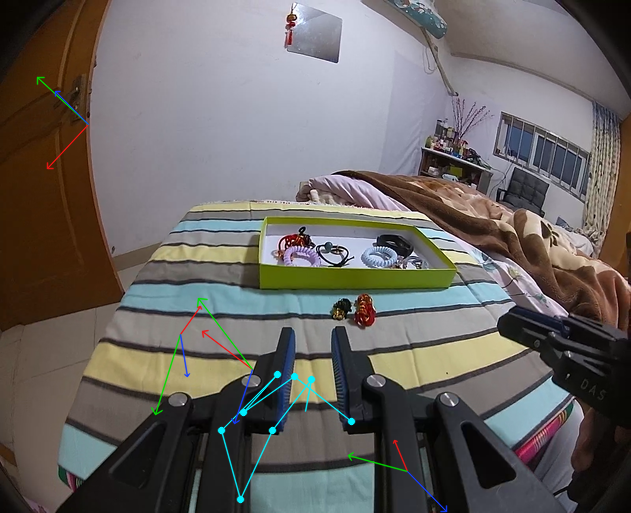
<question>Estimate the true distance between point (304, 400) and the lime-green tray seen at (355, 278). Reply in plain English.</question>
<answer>6.3 inches or so.</answer>
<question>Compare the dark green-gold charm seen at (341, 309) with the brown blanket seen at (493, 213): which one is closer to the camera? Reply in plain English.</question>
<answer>the dark green-gold charm</answer>
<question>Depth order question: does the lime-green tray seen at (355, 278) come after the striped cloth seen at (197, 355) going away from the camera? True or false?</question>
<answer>true</answer>
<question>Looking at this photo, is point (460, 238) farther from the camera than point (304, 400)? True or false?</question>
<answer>true</answer>
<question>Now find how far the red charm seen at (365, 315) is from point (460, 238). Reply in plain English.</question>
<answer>About 23.1 inches apart.</answer>
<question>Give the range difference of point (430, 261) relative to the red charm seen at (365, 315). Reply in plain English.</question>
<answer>Point (430, 261) sits 5.0 inches further back.</answer>
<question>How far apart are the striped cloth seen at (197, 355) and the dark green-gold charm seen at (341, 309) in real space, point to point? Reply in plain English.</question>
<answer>The distance is about 6.2 inches.</answer>
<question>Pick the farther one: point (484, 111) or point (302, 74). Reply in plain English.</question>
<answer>Point (484, 111).</answer>
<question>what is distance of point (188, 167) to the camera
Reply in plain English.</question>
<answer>About 42.4 inches from the camera.</answer>
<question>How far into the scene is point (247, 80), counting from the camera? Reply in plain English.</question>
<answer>The depth is 38.5 inches.</answer>
